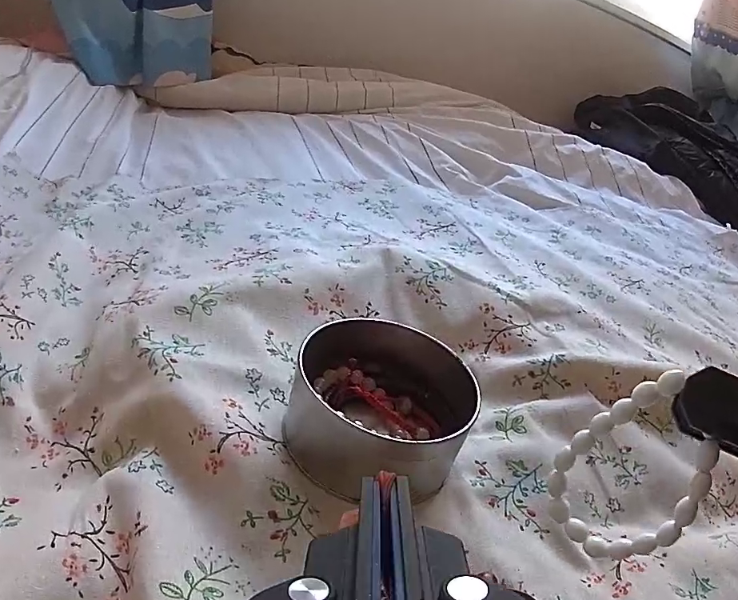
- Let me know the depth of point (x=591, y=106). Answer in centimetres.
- 110.9 cm.
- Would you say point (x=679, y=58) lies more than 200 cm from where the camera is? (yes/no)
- No.
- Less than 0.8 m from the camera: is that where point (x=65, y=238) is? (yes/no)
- Yes.
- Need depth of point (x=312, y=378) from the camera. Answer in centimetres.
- 26.4 cm.
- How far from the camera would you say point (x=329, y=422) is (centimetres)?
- 21.7 cm.
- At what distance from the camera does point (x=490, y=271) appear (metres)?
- 0.437 m.
